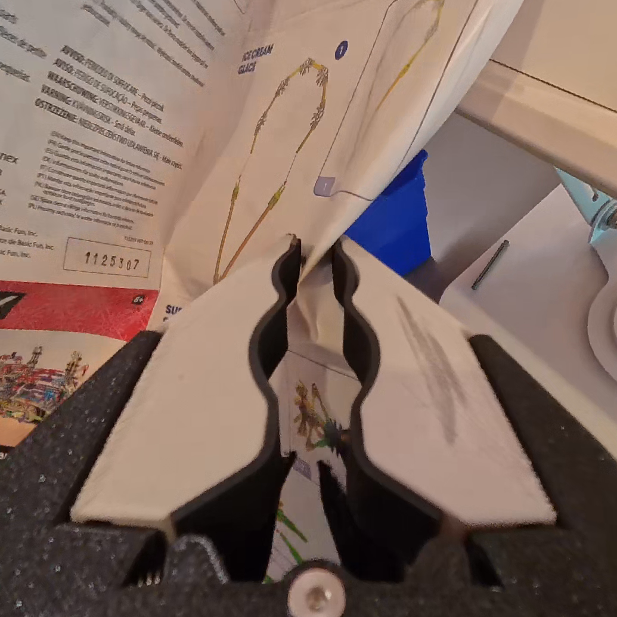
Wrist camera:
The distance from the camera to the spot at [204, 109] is 21.4 cm.
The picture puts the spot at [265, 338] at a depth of 9.9 cm.
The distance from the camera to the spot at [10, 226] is 16.8 cm.
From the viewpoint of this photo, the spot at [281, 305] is 10.3 cm away.
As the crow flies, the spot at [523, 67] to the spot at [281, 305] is 12.6 cm.
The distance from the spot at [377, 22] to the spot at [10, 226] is 14.2 cm.
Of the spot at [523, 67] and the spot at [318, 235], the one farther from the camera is the spot at [523, 67].
